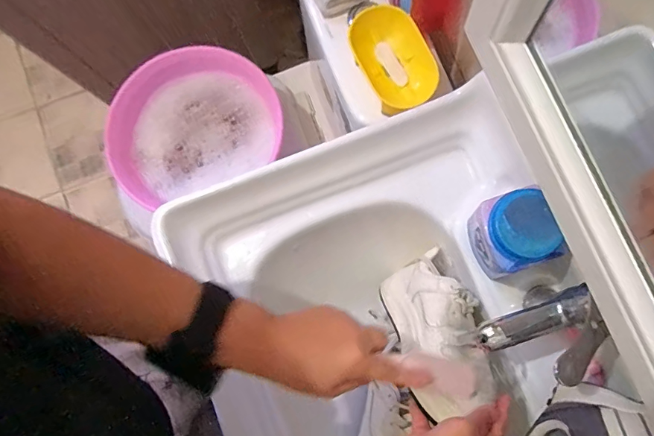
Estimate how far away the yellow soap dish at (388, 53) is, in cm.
57.5
